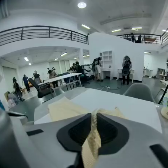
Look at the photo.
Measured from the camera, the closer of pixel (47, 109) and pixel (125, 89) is pixel (47, 109).
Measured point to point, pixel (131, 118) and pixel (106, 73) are 4.15m apart.
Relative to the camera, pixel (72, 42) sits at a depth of 3.43m.
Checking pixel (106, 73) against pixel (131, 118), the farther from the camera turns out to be pixel (106, 73).
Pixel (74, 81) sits 2.38m from the camera.
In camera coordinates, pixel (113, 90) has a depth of 2.09m.
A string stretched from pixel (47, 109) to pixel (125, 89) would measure 2.63m.
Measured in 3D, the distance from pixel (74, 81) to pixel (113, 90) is 1.68m.
